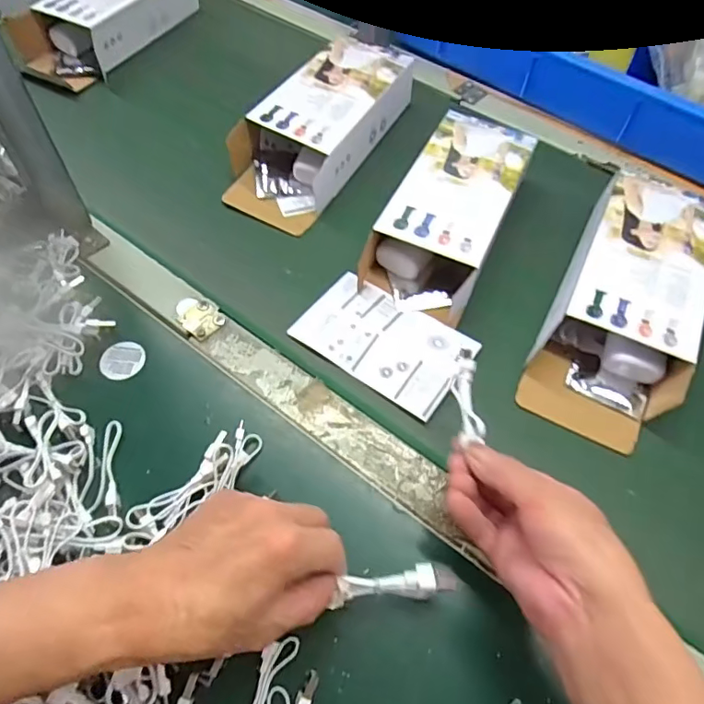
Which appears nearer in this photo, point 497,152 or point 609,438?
point 609,438

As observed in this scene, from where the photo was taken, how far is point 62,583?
9.23 inches

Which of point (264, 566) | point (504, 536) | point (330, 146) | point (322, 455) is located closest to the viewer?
point (264, 566)

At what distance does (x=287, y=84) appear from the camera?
544mm

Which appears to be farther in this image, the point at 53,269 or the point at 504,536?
the point at 53,269

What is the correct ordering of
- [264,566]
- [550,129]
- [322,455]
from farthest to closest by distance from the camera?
[550,129], [322,455], [264,566]

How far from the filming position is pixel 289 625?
0.269 metres

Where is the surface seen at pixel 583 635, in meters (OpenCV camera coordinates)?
(0.107, 0.131, 0.242)

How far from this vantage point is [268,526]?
0.262 m

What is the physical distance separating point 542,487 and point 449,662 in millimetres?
125

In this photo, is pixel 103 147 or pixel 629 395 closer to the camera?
pixel 629 395

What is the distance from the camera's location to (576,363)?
1.442 feet

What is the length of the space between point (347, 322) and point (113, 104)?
438 mm

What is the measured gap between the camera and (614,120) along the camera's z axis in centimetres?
56.1

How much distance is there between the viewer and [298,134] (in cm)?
50.9

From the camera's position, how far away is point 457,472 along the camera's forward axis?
1.057 feet

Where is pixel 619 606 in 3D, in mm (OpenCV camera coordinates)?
(122, 116, 238)

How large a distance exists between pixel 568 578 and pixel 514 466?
0.068 metres

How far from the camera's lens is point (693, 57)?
0.587 m

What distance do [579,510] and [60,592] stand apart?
25.2 cm

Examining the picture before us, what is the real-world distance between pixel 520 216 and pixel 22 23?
63.5cm

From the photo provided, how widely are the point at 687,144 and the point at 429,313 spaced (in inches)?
13.14

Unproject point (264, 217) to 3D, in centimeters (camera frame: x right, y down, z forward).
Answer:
(-8.8, -13.3, 52.0)
